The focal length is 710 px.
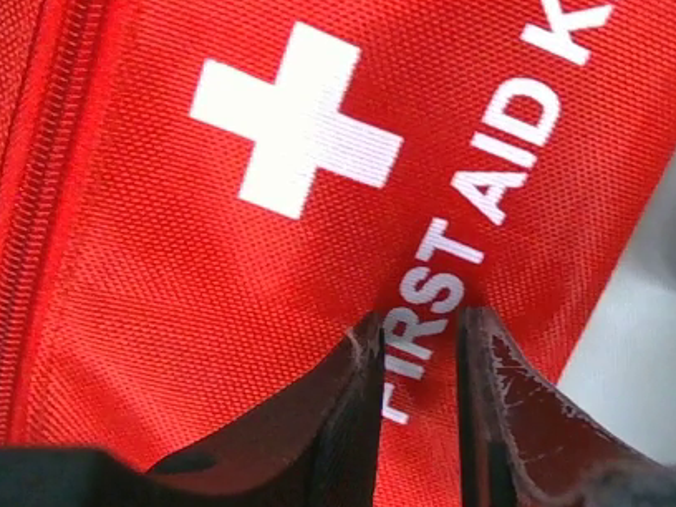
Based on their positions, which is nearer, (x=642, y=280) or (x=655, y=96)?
(x=655, y=96)

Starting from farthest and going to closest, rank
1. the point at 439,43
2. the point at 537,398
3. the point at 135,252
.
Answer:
1. the point at 135,252
2. the point at 439,43
3. the point at 537,398

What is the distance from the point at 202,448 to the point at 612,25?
0.306ft

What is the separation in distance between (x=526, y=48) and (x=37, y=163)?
89 mm

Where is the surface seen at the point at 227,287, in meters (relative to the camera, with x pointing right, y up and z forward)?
(-0.020, -0.006, 0.142)

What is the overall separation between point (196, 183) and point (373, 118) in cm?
3.5

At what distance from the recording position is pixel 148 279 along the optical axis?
0.14m

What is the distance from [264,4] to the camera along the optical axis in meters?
0.12

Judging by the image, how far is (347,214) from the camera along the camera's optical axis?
0.443ft

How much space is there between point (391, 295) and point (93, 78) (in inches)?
2.59

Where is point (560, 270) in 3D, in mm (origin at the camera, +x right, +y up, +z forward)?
(44, -4, 137)

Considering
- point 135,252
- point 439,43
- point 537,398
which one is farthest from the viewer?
point 135,252

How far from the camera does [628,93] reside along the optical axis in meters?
0.12

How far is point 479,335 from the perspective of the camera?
0.421 feet

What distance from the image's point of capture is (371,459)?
114 millimetres

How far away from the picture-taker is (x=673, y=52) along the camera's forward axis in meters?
0.12

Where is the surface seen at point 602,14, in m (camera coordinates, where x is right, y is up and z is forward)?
(0.046, 0.042, 0.116)

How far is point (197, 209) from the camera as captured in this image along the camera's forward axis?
138 mm

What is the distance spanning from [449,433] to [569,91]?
7.5 cm

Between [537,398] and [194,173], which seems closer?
[537,398]

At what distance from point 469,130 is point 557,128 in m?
0.02

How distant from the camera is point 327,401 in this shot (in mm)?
100
